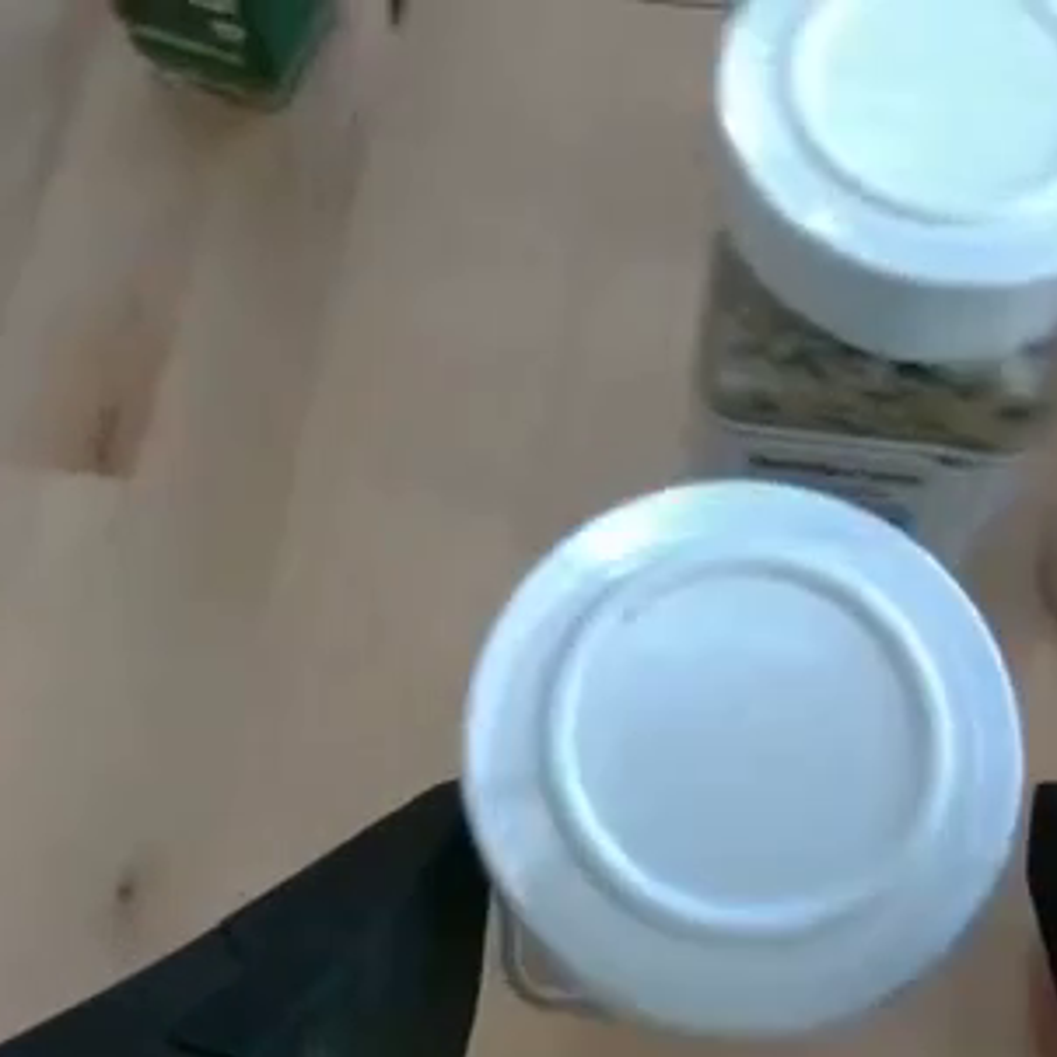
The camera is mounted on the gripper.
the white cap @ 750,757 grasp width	42 millimeters.
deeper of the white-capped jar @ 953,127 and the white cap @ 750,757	The white-capped jar.
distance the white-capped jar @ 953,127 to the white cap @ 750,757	66 millimeters.
